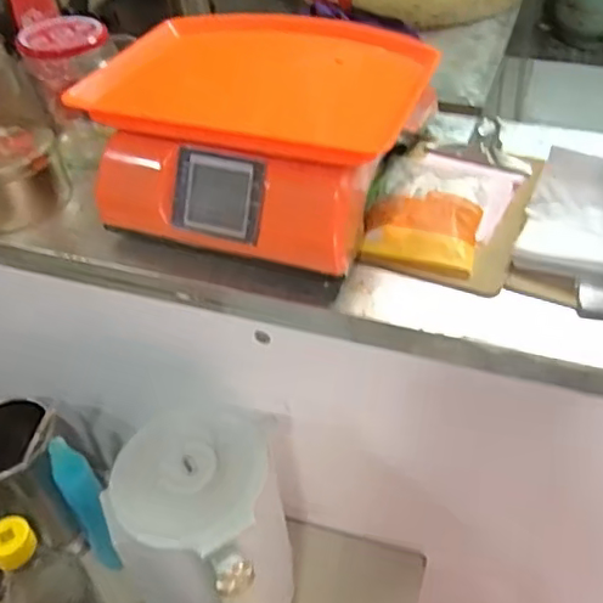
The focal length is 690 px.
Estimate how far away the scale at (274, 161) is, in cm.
61.0
